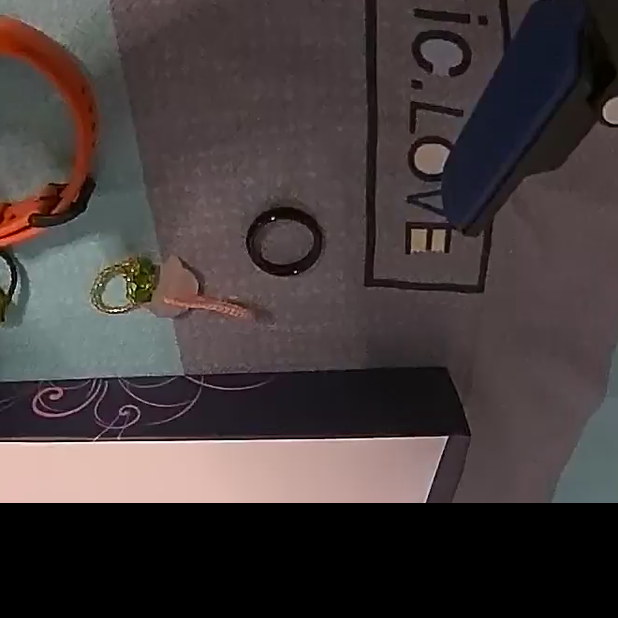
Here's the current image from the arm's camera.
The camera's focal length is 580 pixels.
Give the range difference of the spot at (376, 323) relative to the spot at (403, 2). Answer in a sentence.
The front-to-back separation from the spot at (403, 2) back to the spot at (376, 323) is 5.4 cm.
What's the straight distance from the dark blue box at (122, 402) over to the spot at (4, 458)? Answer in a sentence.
Between the dark blue box at (122, 402) and the spot at (4, 458), the distance is 8.2 cm.
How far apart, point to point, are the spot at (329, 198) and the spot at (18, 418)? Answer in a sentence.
The actual distance between the spot at (329, 198) and the spot at (18, 418) is close to 12.7 cm.
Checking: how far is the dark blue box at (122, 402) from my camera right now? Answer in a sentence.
The picture puts the dark blue box at (122, 402) at a depth of 18.2 cm.
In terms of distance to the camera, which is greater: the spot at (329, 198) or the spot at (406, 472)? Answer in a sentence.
Between the spot at (329, 198) and the spot at (406, 472), the one lying at greater depth is the spot at (406, 472).
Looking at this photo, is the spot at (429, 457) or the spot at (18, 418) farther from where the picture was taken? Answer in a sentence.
Between the spot at (429, 457) and the spot at (18, 418), the one lying at greater depth is the spot at (429, 457).
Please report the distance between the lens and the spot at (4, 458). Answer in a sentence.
The picture puts the spot at (4, 458) at a depth of 21.1 cm.
